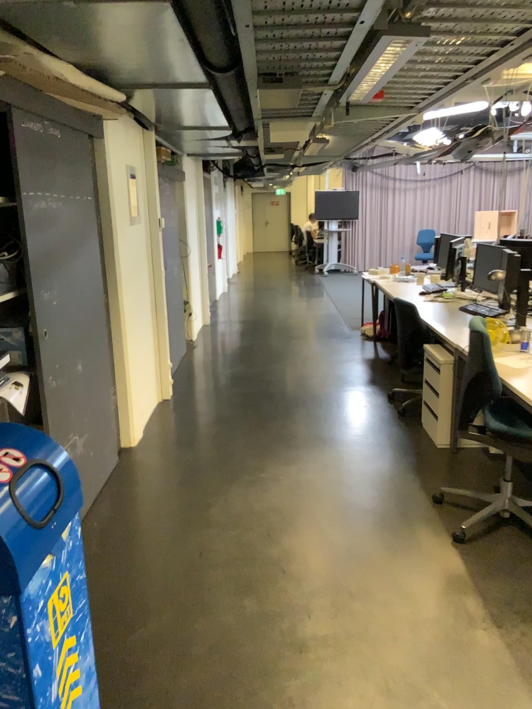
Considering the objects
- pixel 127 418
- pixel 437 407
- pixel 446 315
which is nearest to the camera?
pixel 437 407

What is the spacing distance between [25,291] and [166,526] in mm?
1361

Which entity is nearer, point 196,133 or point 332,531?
point 332,531

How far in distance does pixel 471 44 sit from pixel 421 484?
2291 mm

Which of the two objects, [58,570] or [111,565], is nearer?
[58,570]

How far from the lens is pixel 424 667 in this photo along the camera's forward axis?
6.87 ft

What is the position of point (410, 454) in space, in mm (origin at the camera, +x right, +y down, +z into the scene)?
(948, 702, 3871)

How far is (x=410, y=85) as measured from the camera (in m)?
2.89

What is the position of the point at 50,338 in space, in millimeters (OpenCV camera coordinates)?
(-1018, -42, 2809)

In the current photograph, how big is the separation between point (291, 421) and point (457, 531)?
1.76 m

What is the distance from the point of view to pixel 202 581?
2.59m

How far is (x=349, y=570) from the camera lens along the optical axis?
8.69ft

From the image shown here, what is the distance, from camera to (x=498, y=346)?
2.84 m

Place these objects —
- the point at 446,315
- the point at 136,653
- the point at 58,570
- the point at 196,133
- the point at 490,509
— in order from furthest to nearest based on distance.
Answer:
the point at 196,133 → the point at 446,315 → the point at 490,509 → the point at 136,653 → the point at 58,570

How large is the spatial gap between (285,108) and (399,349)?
2577 mm

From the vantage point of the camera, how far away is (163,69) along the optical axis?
2.57m

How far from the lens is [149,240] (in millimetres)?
4695

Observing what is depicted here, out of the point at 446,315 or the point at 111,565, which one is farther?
the point at 446,315

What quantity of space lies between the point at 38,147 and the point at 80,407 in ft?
4.16

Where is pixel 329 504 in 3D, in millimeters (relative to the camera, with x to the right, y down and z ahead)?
(354, 859, 3234)

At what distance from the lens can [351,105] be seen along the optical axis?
310cm

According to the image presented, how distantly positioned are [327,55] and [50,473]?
5.52 ft

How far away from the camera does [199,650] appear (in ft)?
7.16
